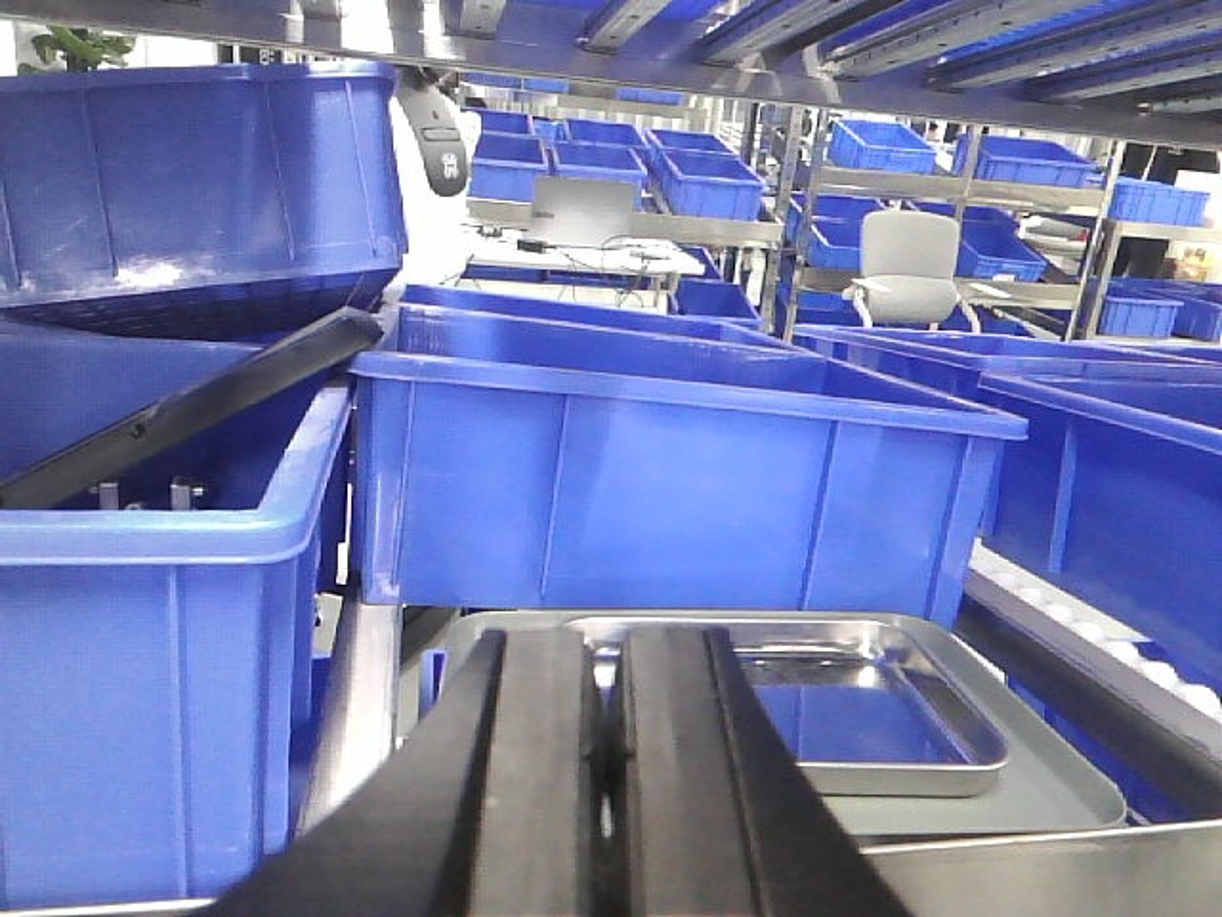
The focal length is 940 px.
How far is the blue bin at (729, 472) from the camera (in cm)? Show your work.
Physical span: about 45.4 cm
Endpoints: (358, 452), (985, 487)
Apparent span = sqrt((985 - 358)^2 + (487 - 452)^2) = 628 px
Depth = focal length * physical span / apparent span = 940 * 45.4 / 628 = 68.0 cm
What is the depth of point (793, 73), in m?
1.235
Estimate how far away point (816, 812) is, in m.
0.079
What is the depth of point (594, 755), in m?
0.091
